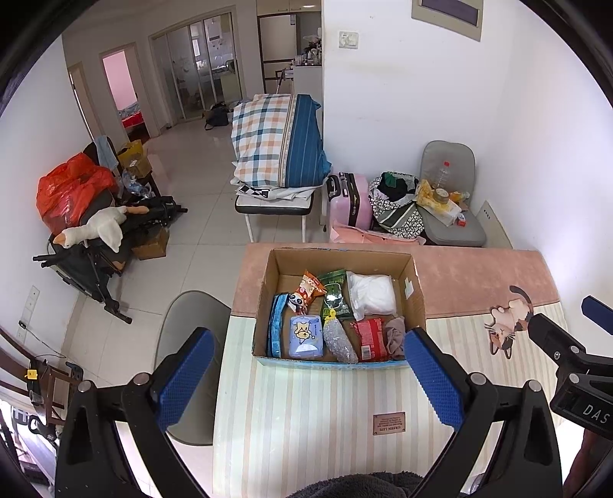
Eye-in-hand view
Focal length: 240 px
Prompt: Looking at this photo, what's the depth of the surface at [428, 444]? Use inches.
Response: 13.8

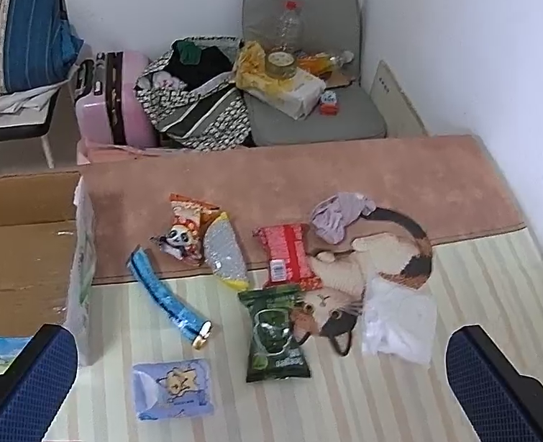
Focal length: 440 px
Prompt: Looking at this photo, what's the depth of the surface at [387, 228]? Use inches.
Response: 28.3

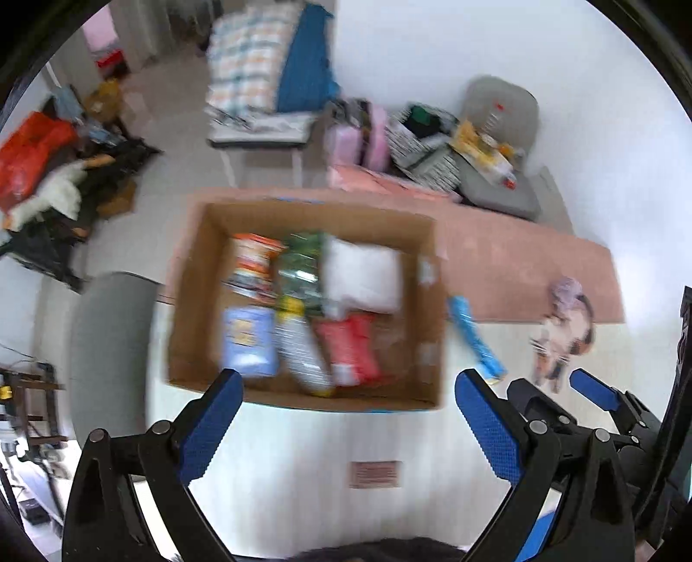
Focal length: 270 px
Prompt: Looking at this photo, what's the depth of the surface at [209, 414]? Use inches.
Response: 3.1

